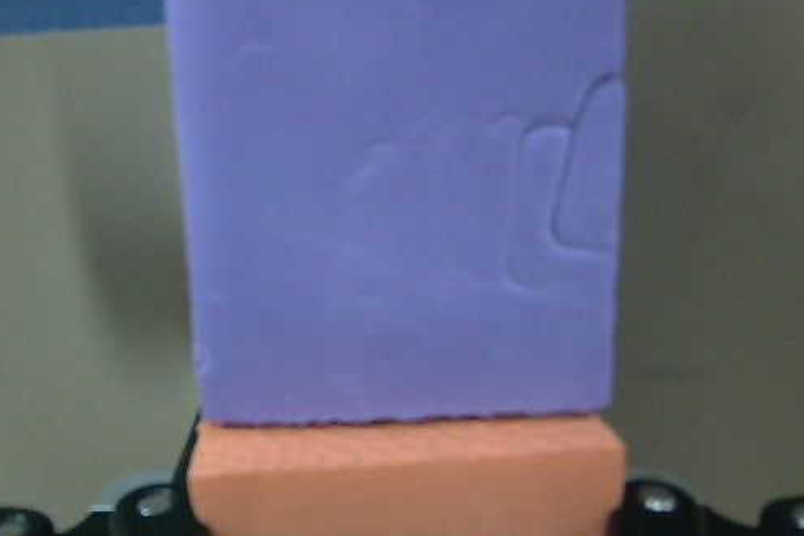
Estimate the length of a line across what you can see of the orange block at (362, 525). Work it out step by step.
Physical size ~ 5.9 cm
Edge pixels: (205, 525), (608, 525)
Size in pixels = 608 - 205 = 403 px
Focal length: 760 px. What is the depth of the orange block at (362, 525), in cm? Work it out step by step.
Depth = focal length * physical size / size in pixels = 760 * 5.9 / 403 = 11.1 cm
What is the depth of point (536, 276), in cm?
11.1
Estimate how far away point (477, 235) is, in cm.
11.0
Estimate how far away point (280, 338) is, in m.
0.113
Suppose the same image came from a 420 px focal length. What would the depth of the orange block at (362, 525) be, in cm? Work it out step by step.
Depth = focal length * physical size / size in pixels = 420 * 5.9 / 403 = 6.1 cm
